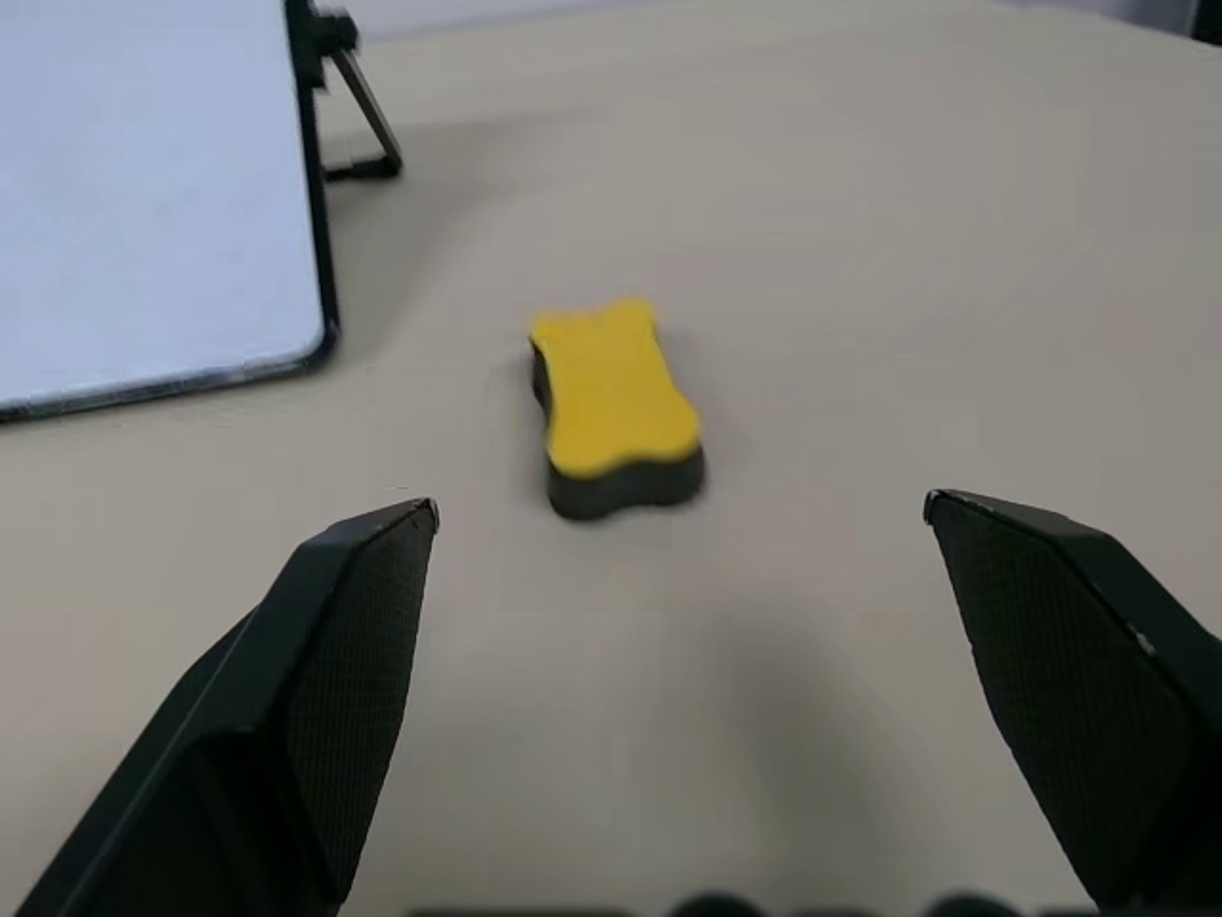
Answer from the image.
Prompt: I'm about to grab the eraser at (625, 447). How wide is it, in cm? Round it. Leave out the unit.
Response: 3

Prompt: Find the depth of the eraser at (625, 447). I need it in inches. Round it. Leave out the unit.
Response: 7

